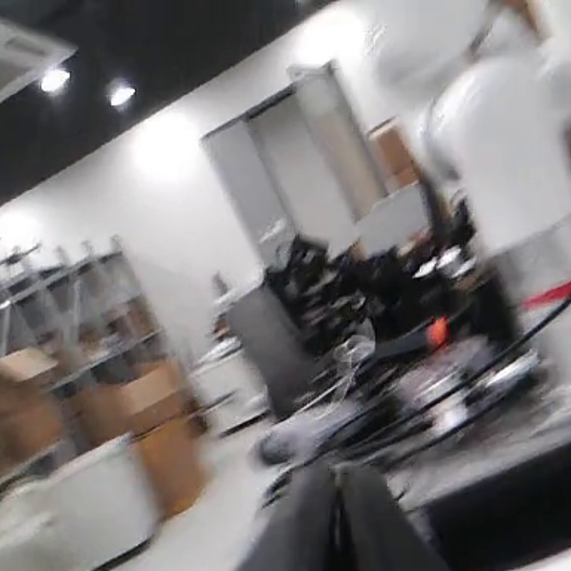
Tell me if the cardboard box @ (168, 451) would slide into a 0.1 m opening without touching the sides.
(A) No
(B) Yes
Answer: A
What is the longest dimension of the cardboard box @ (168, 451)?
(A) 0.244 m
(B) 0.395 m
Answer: B
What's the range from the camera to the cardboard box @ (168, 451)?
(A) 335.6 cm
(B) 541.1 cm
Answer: A
